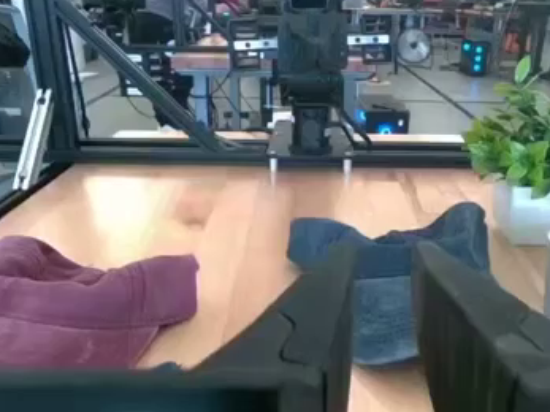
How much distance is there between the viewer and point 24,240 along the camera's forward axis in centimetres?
45.6

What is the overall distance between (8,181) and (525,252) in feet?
2.138

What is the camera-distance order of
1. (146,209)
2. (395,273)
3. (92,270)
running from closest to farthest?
(395,273) < (92,270) < (146,209)

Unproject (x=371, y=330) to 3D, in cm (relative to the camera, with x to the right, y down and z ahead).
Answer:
(6.9, 8.8, 36.2)

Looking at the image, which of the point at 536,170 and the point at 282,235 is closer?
the point at 536,170

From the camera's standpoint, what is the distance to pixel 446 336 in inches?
3.29

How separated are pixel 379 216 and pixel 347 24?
0.218m

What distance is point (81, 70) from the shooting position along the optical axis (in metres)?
0.832

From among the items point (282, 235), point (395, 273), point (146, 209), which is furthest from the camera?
point (146, 209)

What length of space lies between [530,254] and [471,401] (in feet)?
1.570

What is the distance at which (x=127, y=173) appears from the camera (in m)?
0.745

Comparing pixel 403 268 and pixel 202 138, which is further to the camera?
pixel 202 138

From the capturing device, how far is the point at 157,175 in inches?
28.98

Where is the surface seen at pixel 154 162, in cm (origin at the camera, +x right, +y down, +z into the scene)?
(-17.6, -6.5, 78.7)

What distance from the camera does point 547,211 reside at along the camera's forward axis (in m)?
0.485

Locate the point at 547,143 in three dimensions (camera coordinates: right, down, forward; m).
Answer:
(0.249, -0.057, 0.446)

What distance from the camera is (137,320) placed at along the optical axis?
389 millimetres

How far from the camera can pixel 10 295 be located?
0.367 meters

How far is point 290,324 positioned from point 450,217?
0.424 meters

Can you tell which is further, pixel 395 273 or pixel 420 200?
pixel 420 200

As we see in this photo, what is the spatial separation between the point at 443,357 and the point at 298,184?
1.985 feet

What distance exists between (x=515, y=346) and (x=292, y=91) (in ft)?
2.186

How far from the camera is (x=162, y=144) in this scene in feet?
2.655
